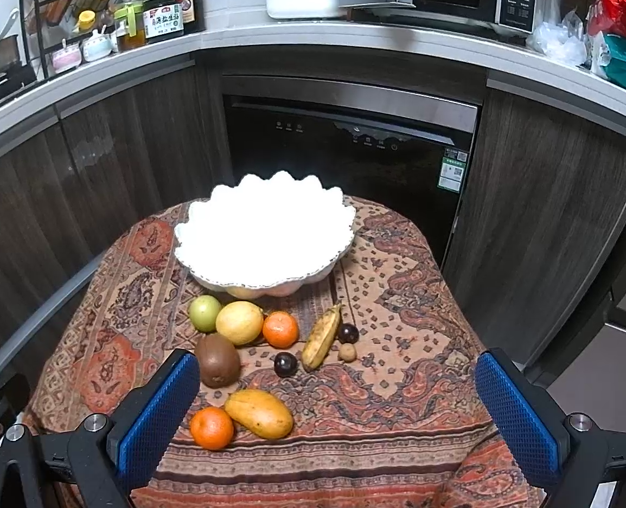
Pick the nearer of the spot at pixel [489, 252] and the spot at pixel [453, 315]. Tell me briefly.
It's the spot at pixel [453, 315].
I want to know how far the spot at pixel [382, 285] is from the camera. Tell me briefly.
Maybe 487 mm.
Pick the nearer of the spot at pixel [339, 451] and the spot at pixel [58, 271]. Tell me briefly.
Looks like the spot at pixel [339, 451].
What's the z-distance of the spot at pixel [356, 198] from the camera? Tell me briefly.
Close to 667 mm.
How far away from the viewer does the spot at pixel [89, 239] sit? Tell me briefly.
Roughly 607 mm from the viewpoint.
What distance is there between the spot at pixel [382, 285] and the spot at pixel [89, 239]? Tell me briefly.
Straight line: 604 mm.
